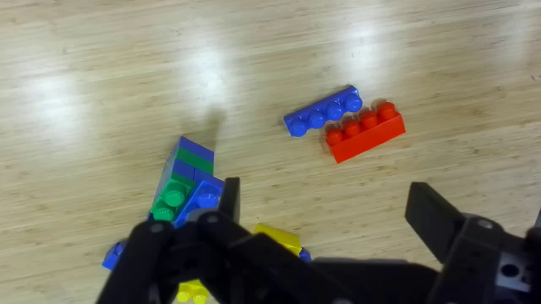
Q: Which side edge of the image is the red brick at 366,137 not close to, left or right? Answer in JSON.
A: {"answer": "left"}
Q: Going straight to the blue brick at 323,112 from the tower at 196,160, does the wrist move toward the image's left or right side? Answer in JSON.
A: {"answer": "right"}
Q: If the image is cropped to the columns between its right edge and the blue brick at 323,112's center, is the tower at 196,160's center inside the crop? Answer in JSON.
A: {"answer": "no"}
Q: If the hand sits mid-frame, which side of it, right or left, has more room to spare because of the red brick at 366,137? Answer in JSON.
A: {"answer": "left"}
